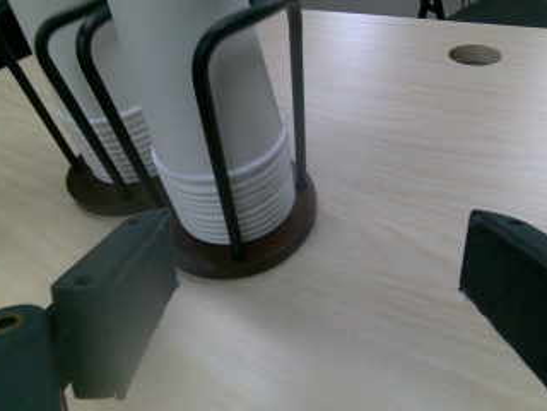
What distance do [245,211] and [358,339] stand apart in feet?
0.283

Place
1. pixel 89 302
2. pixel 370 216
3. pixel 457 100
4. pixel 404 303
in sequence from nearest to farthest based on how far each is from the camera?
1. pixel 89 302
2. pixel 404 303
3. pixel 370 216
4. pixel 457 100

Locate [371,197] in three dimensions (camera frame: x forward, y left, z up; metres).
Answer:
(0.244, -0.065, 0.005)

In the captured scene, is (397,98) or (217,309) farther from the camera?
(397,98)

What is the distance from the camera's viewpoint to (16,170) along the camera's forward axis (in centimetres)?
32.5

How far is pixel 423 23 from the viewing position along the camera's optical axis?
0.436 metres

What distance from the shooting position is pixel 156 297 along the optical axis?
8.8cm

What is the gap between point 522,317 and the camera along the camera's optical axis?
2.82 inches

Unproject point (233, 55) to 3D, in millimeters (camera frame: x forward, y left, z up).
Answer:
(156, 17, 63)

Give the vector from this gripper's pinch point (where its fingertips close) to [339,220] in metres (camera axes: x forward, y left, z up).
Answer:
(0.122, -0.030, -0.001)

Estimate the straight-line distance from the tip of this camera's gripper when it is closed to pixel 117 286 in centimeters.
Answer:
5.9

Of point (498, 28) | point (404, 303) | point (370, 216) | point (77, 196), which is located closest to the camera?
point (404, 303)

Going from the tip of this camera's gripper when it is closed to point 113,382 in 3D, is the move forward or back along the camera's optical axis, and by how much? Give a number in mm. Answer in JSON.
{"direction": "back", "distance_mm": 41}

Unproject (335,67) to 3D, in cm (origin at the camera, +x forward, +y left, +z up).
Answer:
(38.2, -6.5, 14.2)

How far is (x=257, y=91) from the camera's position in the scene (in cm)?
17.3

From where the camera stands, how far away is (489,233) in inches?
3.15

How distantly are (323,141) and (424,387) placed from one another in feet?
0.623

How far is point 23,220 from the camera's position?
27.7 cm

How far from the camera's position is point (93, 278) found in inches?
2.72

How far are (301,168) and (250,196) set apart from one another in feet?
0.164

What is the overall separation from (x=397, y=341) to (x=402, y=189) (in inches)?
4.23

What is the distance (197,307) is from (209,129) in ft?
0.335

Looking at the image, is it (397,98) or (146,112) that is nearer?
(146,112)

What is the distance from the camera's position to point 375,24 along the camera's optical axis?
44.8cm

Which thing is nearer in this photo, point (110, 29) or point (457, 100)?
point (110, 29)

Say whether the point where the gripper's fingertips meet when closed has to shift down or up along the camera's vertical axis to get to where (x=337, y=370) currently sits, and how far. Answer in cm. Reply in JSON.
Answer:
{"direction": "down", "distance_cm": 6.8}

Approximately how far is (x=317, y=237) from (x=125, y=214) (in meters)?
0.135
